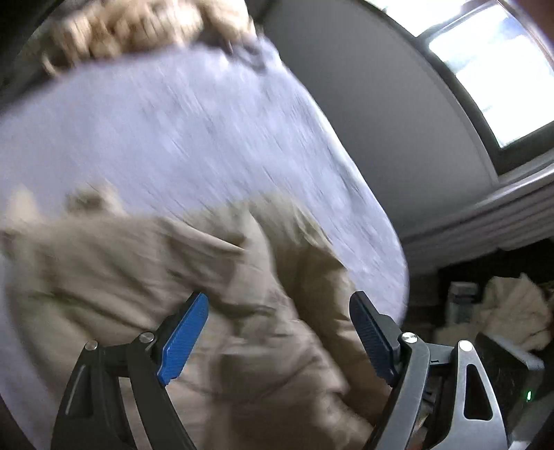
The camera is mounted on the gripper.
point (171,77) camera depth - 30.0 cm
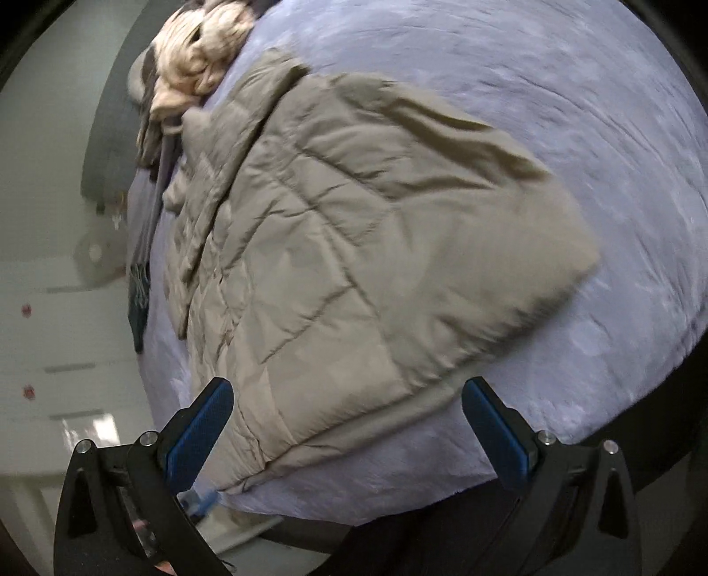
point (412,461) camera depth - 18.2 cm
